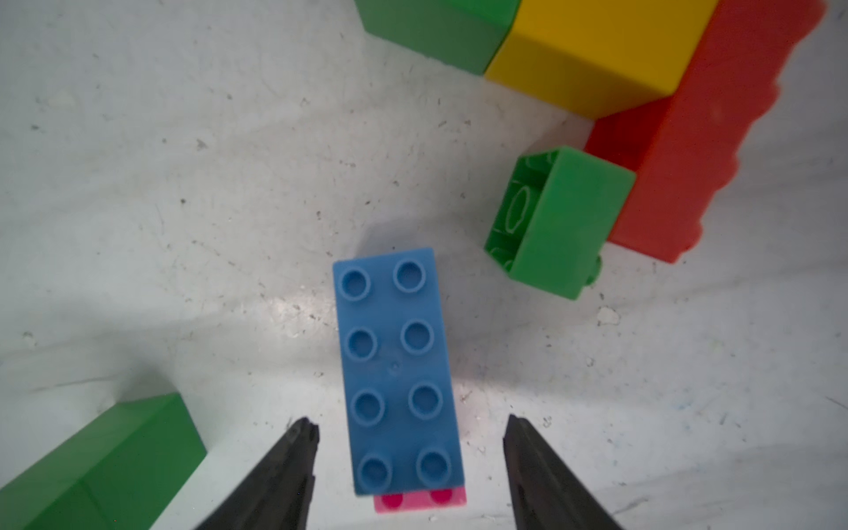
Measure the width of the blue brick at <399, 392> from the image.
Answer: 1.2in.
